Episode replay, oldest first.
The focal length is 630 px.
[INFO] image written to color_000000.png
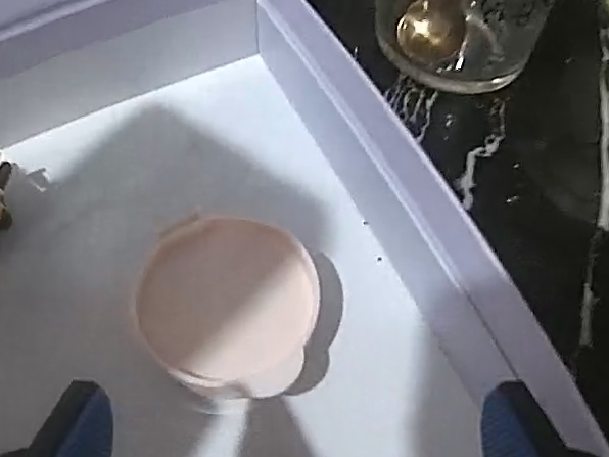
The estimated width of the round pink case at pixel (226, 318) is 5.8 cm.
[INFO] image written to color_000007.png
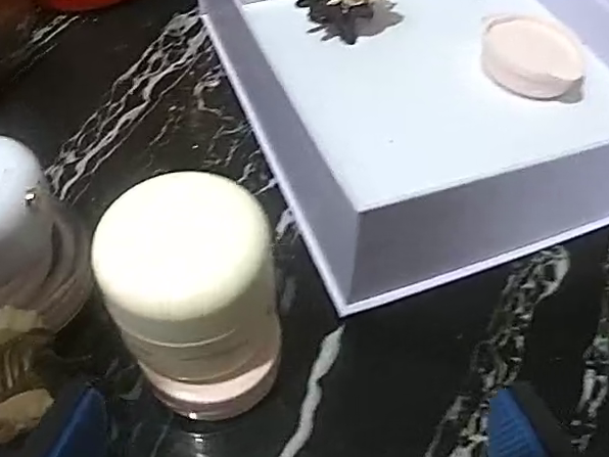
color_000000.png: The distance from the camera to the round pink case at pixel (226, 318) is 19.0 cm.
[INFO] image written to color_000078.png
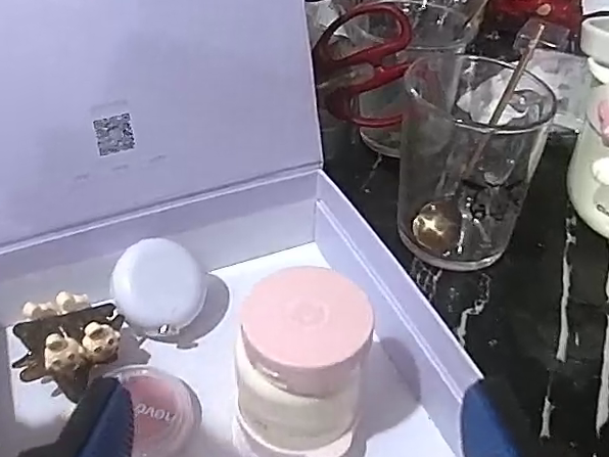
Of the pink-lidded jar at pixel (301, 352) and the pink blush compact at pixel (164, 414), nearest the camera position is the pink-lidded jar.
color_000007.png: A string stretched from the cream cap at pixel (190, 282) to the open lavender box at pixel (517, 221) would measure 13.7 cm.
